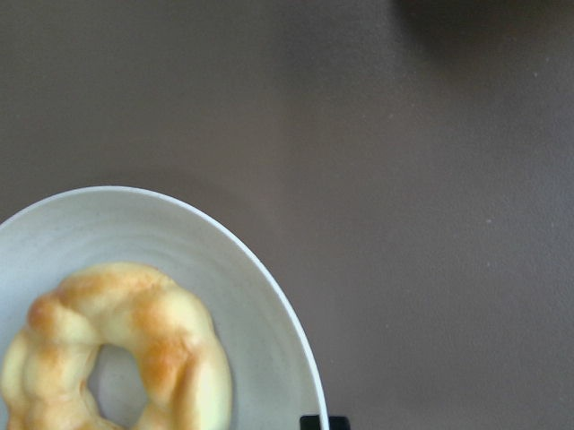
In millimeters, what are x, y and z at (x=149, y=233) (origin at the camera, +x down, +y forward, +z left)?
(9, 185, 62)

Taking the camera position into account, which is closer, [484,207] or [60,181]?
[484,207]

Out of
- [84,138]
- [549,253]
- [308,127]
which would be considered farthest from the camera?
[84,138]

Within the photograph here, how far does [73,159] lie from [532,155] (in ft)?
0.680

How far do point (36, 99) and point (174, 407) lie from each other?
6.80 inches

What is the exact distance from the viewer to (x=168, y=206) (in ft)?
0.587

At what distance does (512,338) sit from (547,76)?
0.099 m

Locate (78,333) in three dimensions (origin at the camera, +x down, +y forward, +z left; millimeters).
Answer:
(51, 176, 89)

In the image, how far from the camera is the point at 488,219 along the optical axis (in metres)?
0.158

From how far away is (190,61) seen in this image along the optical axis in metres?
0.195

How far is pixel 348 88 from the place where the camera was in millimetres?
175

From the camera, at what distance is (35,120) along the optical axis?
218 mm

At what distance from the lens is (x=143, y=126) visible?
0.200 meters

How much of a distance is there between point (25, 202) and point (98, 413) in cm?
11.3

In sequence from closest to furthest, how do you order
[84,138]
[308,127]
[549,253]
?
1. [549,253]
2. [308,127]
3. [84,138]

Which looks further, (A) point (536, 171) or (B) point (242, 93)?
(B) point (242, 93)

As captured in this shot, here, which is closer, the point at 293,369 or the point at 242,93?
the point at 293,369

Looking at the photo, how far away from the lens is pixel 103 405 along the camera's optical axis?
19.0 centimetres

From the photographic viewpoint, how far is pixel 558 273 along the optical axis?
0.493ft

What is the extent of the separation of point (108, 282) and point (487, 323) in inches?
5.94

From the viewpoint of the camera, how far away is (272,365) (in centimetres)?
16.9

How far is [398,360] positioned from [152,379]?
96 mm

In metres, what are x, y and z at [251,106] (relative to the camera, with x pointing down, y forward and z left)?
(-0.048, 0.186, 0.016)
